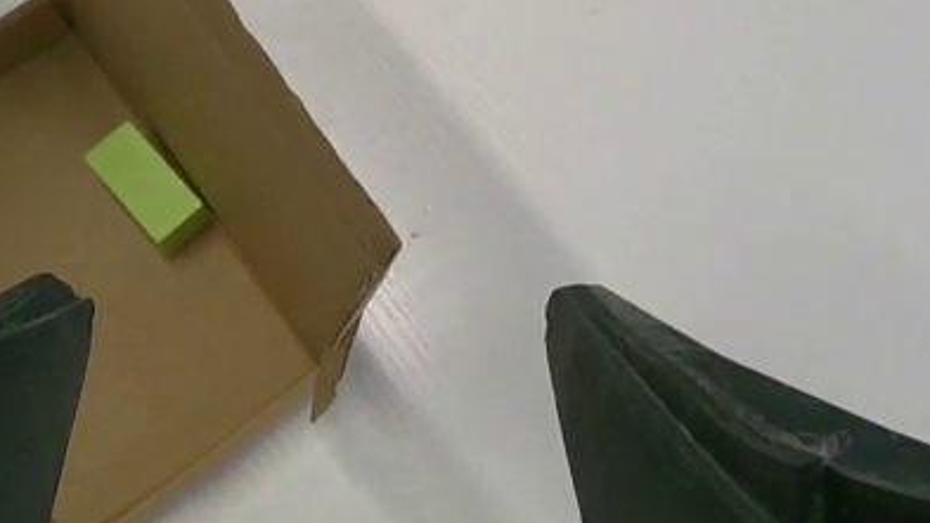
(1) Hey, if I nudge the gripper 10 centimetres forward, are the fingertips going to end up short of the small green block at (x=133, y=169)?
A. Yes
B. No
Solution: A.
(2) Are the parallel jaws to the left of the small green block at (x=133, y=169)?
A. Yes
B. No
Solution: B.
